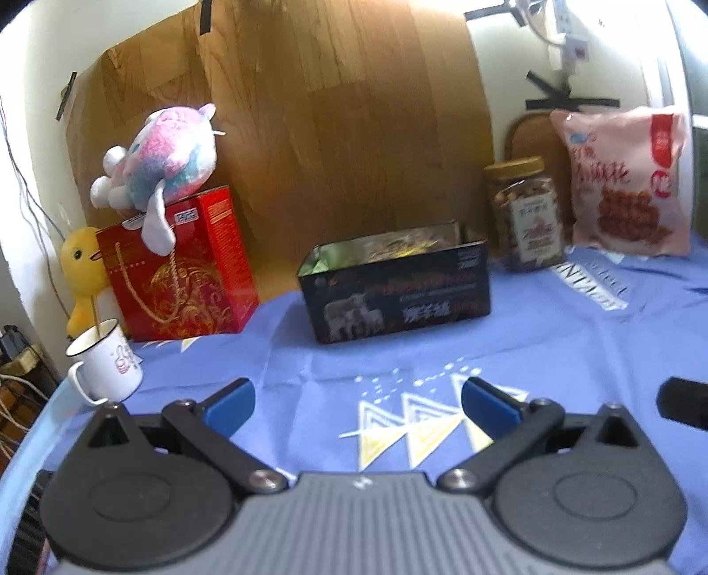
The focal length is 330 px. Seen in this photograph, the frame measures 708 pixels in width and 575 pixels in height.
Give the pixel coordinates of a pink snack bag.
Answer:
(628, 186)

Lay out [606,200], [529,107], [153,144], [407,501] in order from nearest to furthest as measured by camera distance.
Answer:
[407,501] < [153,144] < [606,200] < [529,107]

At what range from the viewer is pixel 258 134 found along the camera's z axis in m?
0.427

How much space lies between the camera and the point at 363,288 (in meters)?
0.335

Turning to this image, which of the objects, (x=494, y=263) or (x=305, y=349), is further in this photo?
(x=494, y=263)

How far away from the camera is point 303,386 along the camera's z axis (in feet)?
0.974

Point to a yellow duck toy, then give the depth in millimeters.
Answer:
(83, 279), 374 millimeters

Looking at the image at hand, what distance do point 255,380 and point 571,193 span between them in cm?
54.0

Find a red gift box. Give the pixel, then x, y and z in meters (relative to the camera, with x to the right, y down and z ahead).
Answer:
[176, 270], at (-0.250, -0.045, 0.393)

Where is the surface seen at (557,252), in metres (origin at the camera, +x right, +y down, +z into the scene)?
(0.277, -0.072, 0.405)

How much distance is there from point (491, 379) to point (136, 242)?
0.458 metres

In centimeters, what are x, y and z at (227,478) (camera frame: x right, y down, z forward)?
(-2.9, 3.8, 6.0)

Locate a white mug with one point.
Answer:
(105, 358)

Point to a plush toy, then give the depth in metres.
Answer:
(159, 164), 0.311 metres

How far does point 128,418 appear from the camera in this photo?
0.075m

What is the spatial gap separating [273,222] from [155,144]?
226mm

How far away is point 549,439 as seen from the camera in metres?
0.075

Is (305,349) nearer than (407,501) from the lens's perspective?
No

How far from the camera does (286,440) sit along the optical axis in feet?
0.792

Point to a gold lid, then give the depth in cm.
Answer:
(515, 169), 37.7 cm

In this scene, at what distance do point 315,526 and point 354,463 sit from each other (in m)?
0.185

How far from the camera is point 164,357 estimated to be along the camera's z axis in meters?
0.389

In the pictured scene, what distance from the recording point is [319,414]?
0.262 m
